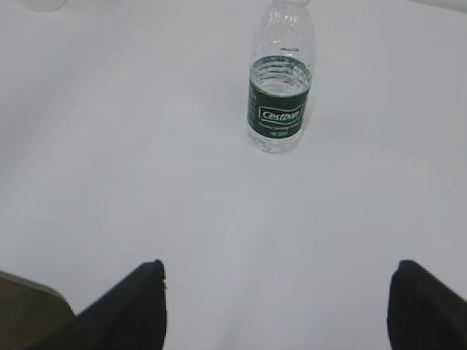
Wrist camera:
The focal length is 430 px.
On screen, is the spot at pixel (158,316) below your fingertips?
yes
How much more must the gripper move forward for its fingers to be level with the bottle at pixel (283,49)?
28.0 centimetres
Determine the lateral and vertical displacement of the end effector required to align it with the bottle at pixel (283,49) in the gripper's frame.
1.1 centimetres to the right, 2.7 centimetres up
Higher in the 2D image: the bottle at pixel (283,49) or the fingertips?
the bottle at pixel (283,49)
